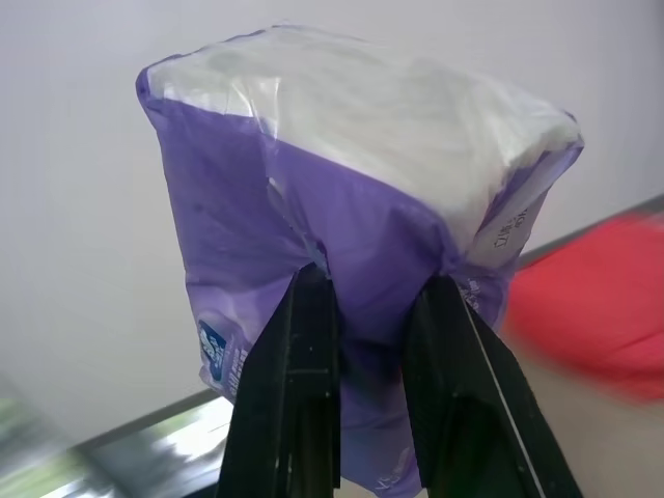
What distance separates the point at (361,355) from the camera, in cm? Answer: around 7.9 cm
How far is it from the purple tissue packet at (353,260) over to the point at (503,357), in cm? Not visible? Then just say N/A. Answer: around 2.9 cm
